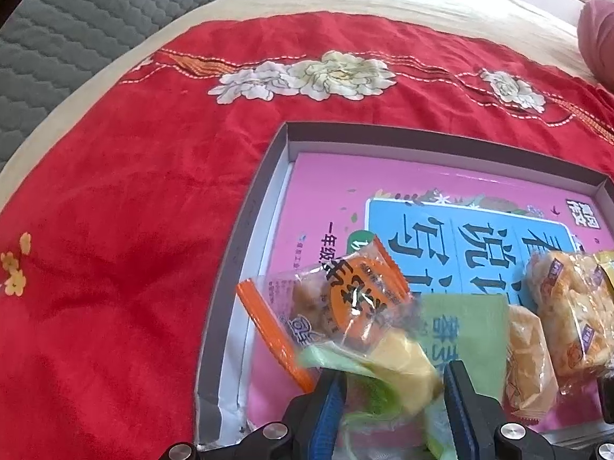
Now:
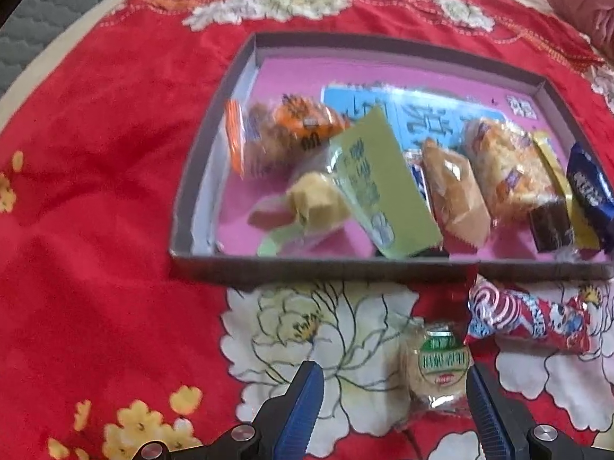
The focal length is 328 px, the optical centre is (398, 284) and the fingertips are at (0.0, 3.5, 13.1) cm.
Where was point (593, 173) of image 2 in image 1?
out of view
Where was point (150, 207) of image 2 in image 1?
[169, 351]
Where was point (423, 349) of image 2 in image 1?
out of view
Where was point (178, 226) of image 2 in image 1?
[201, 408]
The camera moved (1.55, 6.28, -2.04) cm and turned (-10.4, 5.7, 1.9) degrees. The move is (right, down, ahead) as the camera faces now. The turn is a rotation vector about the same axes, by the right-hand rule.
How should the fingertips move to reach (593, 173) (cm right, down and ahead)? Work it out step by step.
Match in image 1: out of view, so can't triangulate
Depth: about 19.2 cm
Right of the camera: about 13.8 cm
Down from the camera: about -7.8 cm
Offset = (right, down, depth) - fingertips = (13.8, -7.8, 19.2) - (0.0, 3.5, 13.1) = (13.8, -11.3, 6.1) cm
Between the fingers? no
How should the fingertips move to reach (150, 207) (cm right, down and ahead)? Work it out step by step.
Match in image 1: (169, 351)
Lens distortion: too large to triangulate
Depth: about 15.6 cm
Right of the camera: about -15.3 cm
Down from the camera: about -4.8 cm
Offset = (right, down, depth) - fingertips = (-15.3, -4.8, 15.6) - (0.0, 3.5, 13.1) = (-15.3, -8.3, 2.5) cm
Between the fingers? no
